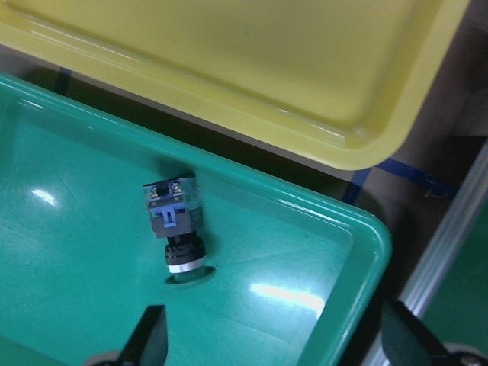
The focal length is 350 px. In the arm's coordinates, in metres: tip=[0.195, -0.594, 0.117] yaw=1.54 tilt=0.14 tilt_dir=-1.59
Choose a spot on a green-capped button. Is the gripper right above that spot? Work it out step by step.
Green-capped button: pixel (176, 228)
Spot straight below the gripper: (281, 241)
Offset right in the image ≈ -0.071 m
Offset up in the image ≈ 0.018 m
Image right, in the arm's axes = (cos(yaw), sin(yaw)) = (cos(1.54), sin(1.54)) = (0.031, 1.000)
Image up, in the arm's axes = (-sin(yaw), cos(yaw)) = (-1.000, 0.031)
Move = offset right × image right + offset up × image up = -0.071 × (0.031, 1.000) + 0.018 × (-1.000, 0.031) = (-0.020, -0.070) m
Goal = tip + move = (0.195, -0.594) + (-0.020, -0.070) = (0.175, -0.664) m
Distance to move = √((-0.020)² + (-0.070)²) = 0.073 m
Lined up (within 0.02 m)? 0.073 ≥ 0.02, so no
